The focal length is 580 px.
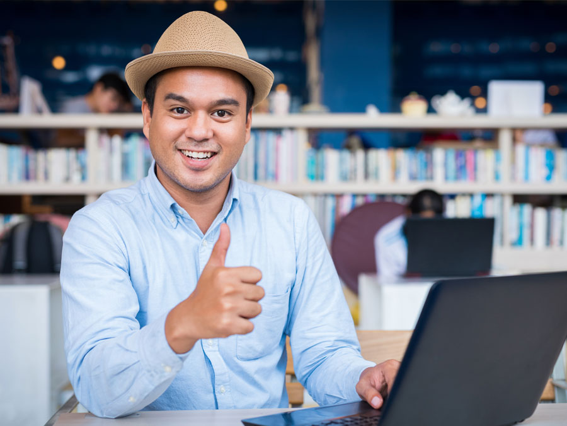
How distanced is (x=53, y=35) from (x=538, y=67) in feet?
19.1

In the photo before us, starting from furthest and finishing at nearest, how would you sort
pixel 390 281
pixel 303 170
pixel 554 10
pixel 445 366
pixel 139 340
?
pixel 554 10
pixel 303 170
pixel 390 281
pixel 139 340
pixel 445 366

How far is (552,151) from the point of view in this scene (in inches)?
151

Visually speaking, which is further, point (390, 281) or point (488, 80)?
point (488, 80)

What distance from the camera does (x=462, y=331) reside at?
686mm

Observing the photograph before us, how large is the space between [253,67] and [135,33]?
6355 mm

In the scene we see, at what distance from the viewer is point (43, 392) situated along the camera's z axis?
2.39 m

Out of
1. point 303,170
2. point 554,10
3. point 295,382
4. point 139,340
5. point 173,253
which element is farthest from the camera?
point 554,10

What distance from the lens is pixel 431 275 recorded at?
9.32 ft

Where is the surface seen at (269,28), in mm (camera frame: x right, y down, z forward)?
(-171, -2222, 7039)

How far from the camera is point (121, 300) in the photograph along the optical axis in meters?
1.02

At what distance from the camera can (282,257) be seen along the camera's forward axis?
128cm

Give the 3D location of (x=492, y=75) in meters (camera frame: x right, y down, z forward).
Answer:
(2.53, -1.66, 7.05)

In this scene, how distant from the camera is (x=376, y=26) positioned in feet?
17.2

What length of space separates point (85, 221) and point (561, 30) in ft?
23.6

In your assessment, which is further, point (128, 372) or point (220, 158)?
point (220, 158)

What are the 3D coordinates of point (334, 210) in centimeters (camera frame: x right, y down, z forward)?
(34, -2, 382)

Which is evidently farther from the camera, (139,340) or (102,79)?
(102,79)

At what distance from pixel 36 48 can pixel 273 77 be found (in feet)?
21.6

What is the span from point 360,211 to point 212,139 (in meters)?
2.66

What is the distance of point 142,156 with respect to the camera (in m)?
3.65

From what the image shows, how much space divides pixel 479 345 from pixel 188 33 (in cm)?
84

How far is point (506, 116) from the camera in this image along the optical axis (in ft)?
12.4
